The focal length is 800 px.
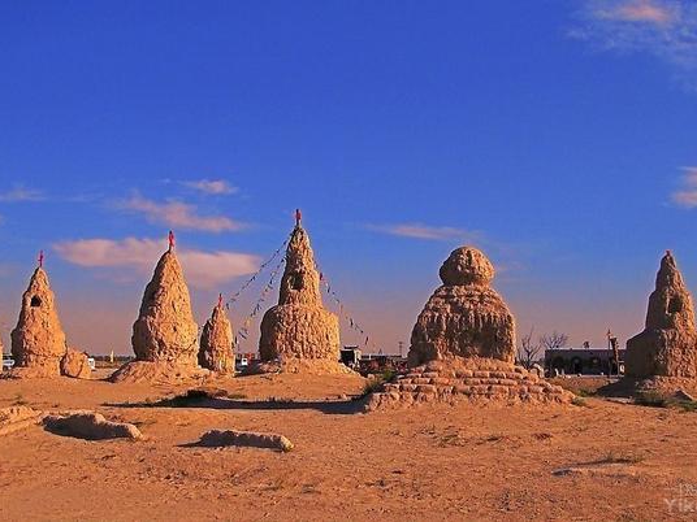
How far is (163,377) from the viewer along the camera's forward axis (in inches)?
911

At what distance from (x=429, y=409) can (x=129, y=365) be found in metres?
12.6

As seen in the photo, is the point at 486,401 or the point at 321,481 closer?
the point at 321,481

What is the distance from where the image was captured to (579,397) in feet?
51.5

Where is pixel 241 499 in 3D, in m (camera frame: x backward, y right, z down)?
(-7.72, -1.04, 2.31)

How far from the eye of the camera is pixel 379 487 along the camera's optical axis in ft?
26.1

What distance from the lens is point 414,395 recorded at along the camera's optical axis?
46.6ft

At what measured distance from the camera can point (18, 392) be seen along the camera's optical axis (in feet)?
66.8

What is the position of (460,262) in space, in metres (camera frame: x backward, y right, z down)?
(-16.14, 2.26, 0.04)

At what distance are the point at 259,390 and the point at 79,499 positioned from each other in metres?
12.3

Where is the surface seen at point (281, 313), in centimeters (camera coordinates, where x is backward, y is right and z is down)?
(-2456, -206, 162)

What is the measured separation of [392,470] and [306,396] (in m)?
10.8

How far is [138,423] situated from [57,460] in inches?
108

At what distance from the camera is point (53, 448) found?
10922 millimetres

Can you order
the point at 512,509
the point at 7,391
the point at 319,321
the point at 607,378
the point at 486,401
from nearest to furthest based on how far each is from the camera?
1. the point at 512,509
2. the point at 486,401
3. the point at 7,391
4. the point at 319,321
5. the point at 607,378

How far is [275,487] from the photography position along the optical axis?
319 inches

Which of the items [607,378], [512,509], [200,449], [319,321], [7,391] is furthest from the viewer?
[607,378]

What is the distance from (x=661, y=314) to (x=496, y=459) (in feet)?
46.4

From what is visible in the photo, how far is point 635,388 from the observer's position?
829 inches

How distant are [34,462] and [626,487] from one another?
7089 mm

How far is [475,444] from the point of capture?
418 inches

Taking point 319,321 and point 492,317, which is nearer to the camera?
point 492,317

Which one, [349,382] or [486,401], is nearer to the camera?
[486,401]
